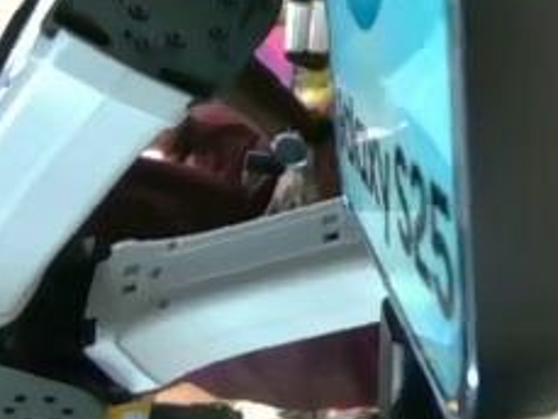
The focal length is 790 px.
### Let me know the depth of point (169, 376).
A) 68.0 cm B) 25.2 cm C) 41.4 cm D) 111.9 cm
C) 41.4 cm

### Distance from point (203, 101) to point (169, 376)?
A) 69.4 cm B) 35.9 cm C) 18.6 cm D) 9.6 cm
C) 18.6 cm

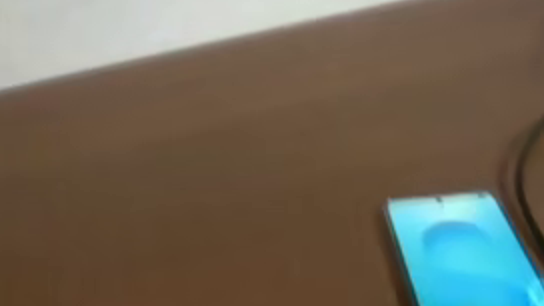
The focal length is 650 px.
### Let me know the depth of point (515, 135).
A) 51.4 cm B) 35.8 cm
A) 51.4 cm

### Distance from point (417, 7) to point (91, 293)?
A) 87.8 cm B) 46.9 cm C) 164.2 cm
B) 46.9 cm

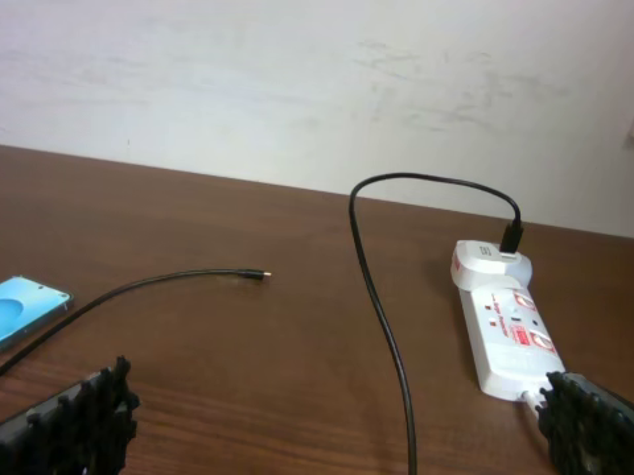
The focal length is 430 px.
### Let me know the depth of point (103, 280).
A) 40.9 cm B) 78.4 cm
A) 40.9 cm

### Distance from point (530, 301) to point (255, 222)?
A) 32.0 cm B) 16.4 cm C) 8.4 cm
A) 32.0 cm

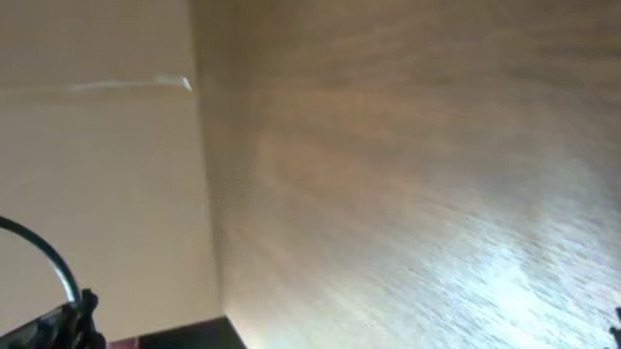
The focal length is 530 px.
### Let me know the depth of point (211, 119).
A) 125.5 cm B) 80.1 cm
B) 80.1 cm

### Distance from point (211, 119) to point (10, 266)?
A) 35.5 cm B) 57.4 cm
A) 35.5 cm

